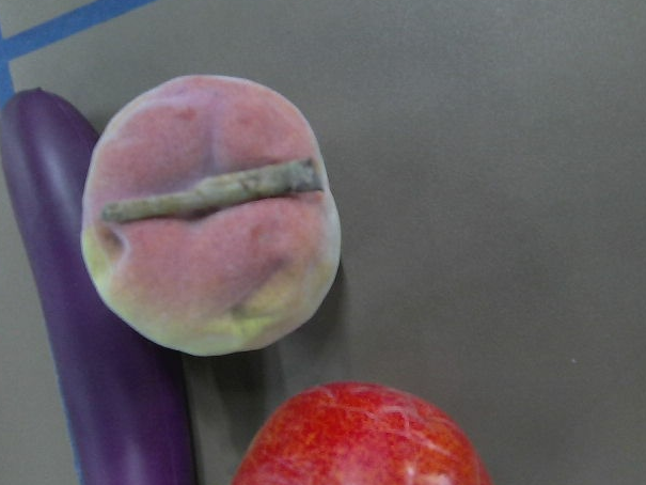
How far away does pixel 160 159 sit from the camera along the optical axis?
0.13 m

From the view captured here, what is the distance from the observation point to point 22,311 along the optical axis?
0.720 feet

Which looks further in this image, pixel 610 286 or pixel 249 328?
pixel 610 286

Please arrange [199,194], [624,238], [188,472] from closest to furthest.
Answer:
[199,194], [624,238], [188,472]

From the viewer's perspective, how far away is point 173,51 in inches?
7.77

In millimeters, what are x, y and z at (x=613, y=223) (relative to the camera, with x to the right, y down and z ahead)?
(96, -6, 162)

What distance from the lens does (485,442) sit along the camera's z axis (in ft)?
0.57

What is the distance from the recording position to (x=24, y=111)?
18.0 cm

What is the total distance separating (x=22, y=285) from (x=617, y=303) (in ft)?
0.78

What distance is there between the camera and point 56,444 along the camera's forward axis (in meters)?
0.22

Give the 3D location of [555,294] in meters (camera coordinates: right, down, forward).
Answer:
(0.079, 0.018, 0.167)

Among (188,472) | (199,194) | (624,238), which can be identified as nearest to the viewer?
(199,194)

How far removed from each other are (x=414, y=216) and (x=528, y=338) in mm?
57

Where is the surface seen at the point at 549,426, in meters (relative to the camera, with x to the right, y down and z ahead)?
(0.078, 0.063, 0.169)

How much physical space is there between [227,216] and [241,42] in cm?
9.7

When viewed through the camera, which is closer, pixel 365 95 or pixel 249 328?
pixel 249 328

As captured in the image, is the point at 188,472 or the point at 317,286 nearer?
the point at 317,286

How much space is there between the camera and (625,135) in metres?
0.16

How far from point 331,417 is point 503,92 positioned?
12.1 centimetres

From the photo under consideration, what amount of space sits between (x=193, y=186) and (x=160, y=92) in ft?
0.10

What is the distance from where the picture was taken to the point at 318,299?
0.476 ft

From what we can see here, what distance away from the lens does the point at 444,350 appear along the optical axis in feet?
0.58

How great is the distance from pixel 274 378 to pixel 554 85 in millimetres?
146
